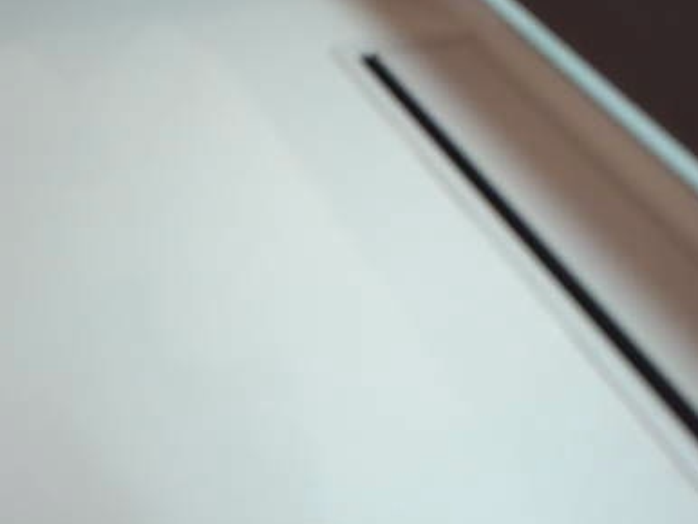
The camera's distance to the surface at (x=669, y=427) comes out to 35.7 centimetres.
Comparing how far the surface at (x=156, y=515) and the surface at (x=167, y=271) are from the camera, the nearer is the surface at (x=156, y=515).
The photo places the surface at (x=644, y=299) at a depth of 41.2 centimetres.
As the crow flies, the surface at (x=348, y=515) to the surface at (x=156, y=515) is 6.7 centimetres.
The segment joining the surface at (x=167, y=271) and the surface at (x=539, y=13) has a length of 33.2 centimetres.
